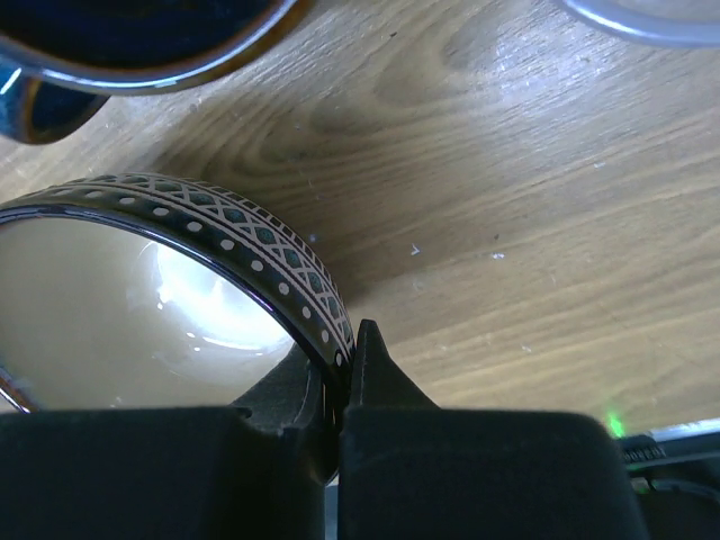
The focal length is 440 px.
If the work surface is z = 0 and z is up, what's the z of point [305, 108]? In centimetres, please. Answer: It's 0.0 centimeters up.
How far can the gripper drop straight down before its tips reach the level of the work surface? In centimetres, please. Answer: The tips are 2.5 centimeters up.
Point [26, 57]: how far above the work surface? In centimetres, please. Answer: It's 8.1 centimeters up.
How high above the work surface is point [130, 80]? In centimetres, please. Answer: Its height is 8.0 centimeters.
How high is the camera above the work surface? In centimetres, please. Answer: The camera is at 13.1 centimeters.
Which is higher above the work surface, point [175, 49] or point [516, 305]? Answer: Point [175, 49] is higher.
